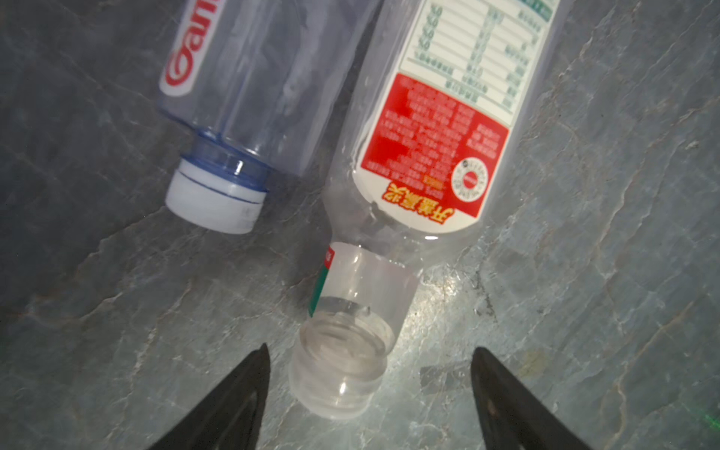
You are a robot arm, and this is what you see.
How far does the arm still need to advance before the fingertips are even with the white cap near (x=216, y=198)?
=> 2.4cm
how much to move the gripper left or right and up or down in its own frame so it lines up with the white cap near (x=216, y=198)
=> Left by 5.2cm / up by 5.4cm
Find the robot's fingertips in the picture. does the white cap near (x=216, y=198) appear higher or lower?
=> Higher
